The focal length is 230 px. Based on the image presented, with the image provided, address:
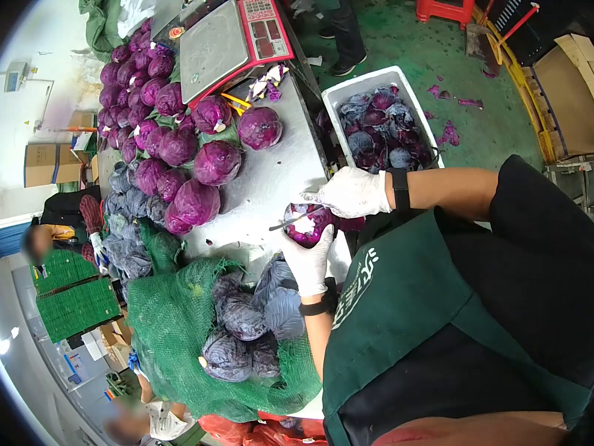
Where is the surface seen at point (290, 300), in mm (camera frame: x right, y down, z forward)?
(-18, 199, 564)

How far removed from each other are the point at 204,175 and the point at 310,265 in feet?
1.006

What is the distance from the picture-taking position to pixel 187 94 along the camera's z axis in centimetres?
48.6

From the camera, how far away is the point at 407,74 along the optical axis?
1048mm

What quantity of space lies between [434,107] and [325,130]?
0.688 metres

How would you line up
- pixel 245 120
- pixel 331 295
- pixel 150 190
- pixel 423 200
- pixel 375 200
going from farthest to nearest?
1. pixel 150 190
2. pixel 245 120
3. pixel 331 295
4. pixel 375 200
5. pixel 423 200

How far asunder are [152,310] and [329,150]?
1.000 metres

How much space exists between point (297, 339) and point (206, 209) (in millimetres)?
388

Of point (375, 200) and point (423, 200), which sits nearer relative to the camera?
point (423, 200)

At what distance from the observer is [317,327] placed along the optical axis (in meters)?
0.368

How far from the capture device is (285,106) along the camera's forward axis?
0.504 metres

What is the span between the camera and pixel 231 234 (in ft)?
2.020

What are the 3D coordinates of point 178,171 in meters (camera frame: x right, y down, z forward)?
(-0.360, -0.152, 0.613)

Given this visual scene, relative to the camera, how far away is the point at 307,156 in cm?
50.3

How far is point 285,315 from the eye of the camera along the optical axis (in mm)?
553

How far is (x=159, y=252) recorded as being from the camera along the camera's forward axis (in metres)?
0.637

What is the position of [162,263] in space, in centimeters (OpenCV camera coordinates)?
(-43.3, 13.1, 63.4)

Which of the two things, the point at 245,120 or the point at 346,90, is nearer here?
the point at 245,120

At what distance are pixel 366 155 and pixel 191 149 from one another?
753 millimetres

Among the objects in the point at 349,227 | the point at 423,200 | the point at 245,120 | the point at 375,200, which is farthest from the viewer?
the point at 349,227

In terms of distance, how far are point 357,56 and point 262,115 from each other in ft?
3.449

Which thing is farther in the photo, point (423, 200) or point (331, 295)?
point (331, 295)

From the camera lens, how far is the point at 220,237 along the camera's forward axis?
0.635 m
